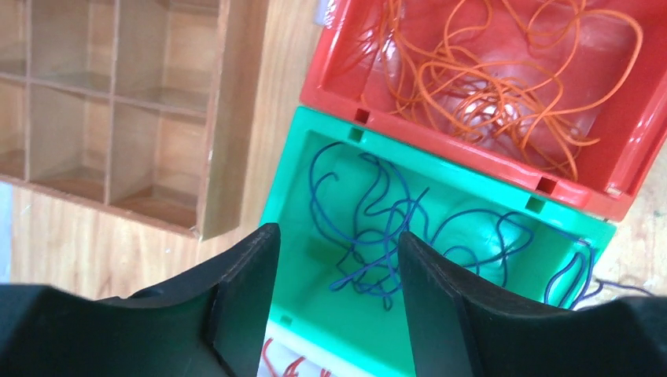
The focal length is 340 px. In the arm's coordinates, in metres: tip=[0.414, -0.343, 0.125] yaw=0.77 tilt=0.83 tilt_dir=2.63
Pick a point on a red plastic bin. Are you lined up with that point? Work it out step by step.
Red plastic bin: at (626, 122)
Spot straight below the gripper: (382, 206)
Error right in the image ~ 0.131 m
Error up in the image ~ 0.054 m
Image right, in the arm's axes = (cos(yaw), sin(yaw)) = (cos(0.77), sin(0.77)) = (0.718, 0.696)
Image up, in the arm's axes = (-sin(yaw), cos(yaw)) = (-0.696, 0.718)
Move = error right * image right + error up * image up = 0.131 * (0.718, 0.696) + 0.054 * (-0.696, 0.718) = (0.056, 0.130) m
Goal = tip + move = (0.414, -0.343) + (0.056, 0.130) = (0.470, -0.213) m
Length of the move = sqrt(0.056**2 + 0.130**2) = 0.142 m
Lined up (within 0.02 m)? 0.142 >= 0.02, so no
